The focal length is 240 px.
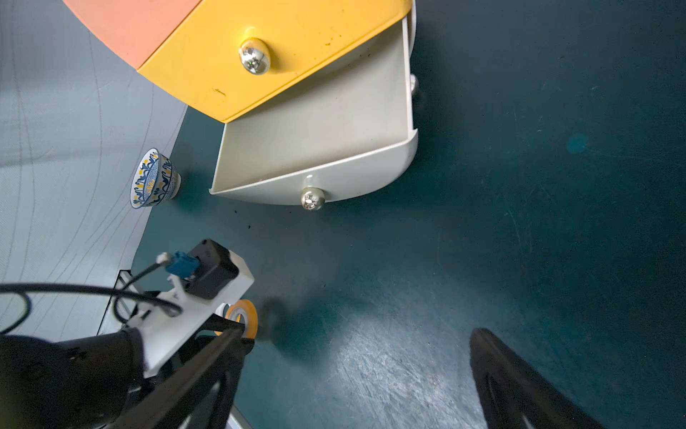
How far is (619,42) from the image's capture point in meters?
0.183

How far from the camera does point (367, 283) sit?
240 mm

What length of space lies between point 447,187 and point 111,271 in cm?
79.4

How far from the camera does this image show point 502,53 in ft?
0.744

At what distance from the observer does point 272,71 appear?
0.206 meters

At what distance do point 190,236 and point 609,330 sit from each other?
540 millimetres

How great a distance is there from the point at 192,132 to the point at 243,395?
1.689ft

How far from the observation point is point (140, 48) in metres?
0.187

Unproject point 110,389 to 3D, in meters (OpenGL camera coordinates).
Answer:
(-0.166, -0.117, -0.169)

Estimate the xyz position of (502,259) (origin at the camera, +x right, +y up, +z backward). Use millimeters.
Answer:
(122, -35, -188)

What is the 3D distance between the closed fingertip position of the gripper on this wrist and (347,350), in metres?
0.159

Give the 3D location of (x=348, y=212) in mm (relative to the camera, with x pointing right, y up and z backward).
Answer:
(3, -2, -273)

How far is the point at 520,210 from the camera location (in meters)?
0.190

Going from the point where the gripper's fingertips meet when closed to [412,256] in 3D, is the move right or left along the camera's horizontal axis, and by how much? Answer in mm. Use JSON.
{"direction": "right", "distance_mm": 57}

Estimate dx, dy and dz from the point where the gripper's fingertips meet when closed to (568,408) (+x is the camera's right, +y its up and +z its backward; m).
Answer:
(0.051, 0.004, 0.034)

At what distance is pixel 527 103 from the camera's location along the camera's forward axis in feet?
0.673

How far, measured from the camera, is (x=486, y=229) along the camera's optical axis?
0.652 feet

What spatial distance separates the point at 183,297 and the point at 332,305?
13.6 centimetres

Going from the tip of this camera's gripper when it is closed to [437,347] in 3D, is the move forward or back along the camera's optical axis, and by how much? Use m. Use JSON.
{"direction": "forward", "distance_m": 0.101}

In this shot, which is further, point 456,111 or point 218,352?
point 456,111

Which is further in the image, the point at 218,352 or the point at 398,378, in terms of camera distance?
the point at 398,378

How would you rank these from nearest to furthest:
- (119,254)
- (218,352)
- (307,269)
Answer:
(218,352), (307,269), (119,254)

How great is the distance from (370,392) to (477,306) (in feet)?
0.385

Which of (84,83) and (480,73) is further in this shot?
(84,83)

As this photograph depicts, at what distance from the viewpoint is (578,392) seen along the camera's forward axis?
0.492 ft

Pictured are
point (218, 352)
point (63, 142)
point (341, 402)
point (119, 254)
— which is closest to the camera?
point (218, 352)

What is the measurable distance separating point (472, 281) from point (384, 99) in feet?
0.613
